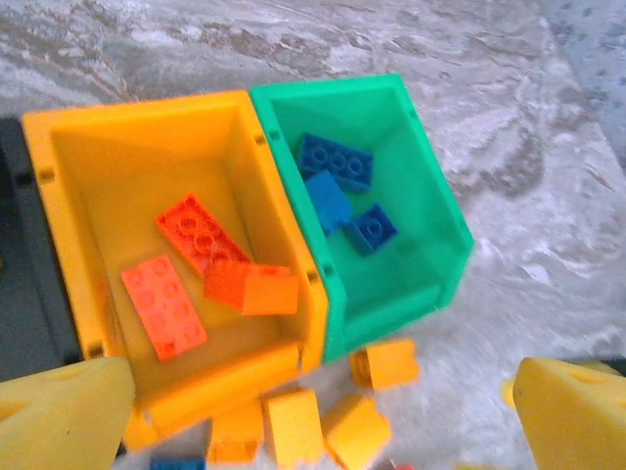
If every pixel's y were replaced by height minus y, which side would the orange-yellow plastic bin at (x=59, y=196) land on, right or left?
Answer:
left
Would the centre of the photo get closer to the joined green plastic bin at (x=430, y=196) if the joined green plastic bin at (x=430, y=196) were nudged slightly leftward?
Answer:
yes
